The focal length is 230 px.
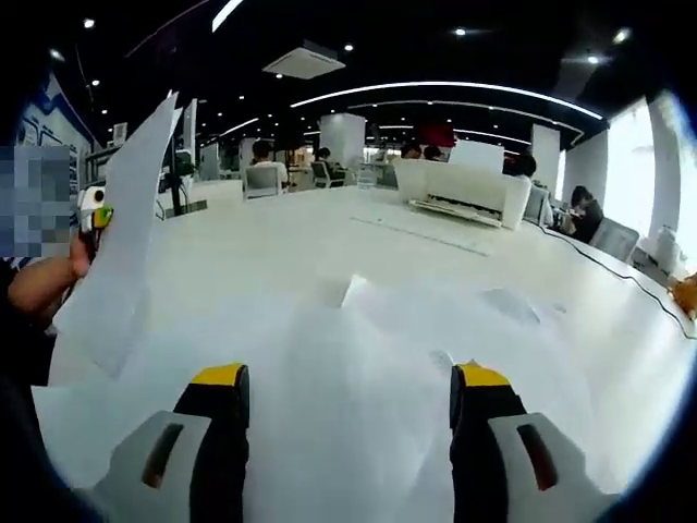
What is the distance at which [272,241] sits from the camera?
1.146 feet

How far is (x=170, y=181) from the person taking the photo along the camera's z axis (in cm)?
66.7

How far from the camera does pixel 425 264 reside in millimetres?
285

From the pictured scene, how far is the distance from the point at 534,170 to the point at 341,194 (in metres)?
1.678

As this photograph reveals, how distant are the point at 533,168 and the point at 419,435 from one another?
2.064 meters

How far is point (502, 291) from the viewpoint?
0.223 metres

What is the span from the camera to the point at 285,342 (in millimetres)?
154

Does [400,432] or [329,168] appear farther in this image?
[329,168]

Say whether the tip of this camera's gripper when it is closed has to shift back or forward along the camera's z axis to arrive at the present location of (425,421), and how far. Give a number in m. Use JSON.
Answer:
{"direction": "back", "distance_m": 0.029}

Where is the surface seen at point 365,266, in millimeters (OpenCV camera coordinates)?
(20, 2, 275)

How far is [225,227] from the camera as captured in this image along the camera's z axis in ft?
1.393

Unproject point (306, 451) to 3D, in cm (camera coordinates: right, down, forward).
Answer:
(-2.0, 9.0, 8.2)

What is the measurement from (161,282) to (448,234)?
475 mm

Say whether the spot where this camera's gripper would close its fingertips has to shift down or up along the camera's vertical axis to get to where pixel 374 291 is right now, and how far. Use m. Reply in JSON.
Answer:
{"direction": "up", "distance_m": 0.029}

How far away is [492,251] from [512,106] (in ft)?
16.734

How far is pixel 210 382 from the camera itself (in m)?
0.077

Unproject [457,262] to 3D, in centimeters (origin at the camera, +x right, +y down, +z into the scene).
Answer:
(15.3, -0.4, 29.7)

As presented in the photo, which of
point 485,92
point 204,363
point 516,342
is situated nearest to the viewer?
point 204,363

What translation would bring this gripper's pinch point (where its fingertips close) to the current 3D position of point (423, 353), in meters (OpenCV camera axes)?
(0.041, 0.007, 0.019)

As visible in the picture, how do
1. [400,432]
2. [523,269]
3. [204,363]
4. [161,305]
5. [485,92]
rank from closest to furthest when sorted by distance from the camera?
[400,432] → [204,363] → [161,305] → [523,269] → [485,92]

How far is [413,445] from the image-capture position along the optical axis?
0.280 feet

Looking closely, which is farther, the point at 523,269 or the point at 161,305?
the point at 523,269

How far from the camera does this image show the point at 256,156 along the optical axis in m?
2.259

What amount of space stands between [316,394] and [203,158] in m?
4.597

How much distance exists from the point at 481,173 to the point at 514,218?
0.153m

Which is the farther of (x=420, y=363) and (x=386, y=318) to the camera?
(x=386, y=318)

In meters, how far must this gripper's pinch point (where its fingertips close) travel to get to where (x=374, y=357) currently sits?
0.019
